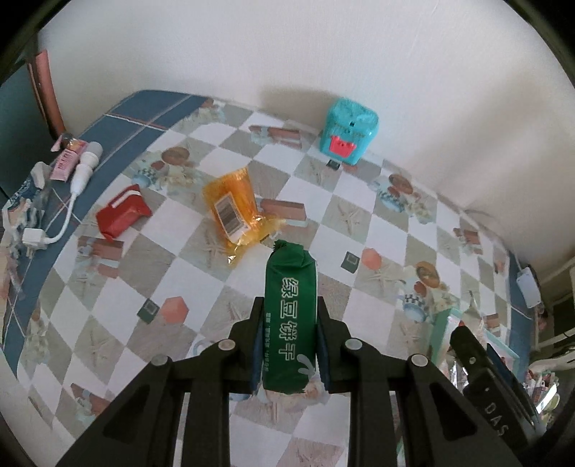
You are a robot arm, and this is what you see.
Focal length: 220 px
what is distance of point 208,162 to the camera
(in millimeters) 301 millimeters.
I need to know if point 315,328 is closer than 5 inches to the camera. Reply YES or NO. YES.
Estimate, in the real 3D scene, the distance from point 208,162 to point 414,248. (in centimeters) 33.8 centimeters.
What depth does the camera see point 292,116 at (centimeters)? 38.4 centimeters.
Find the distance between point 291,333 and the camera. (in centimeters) 9.2 centimeters.
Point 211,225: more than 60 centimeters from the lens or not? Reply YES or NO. NO.
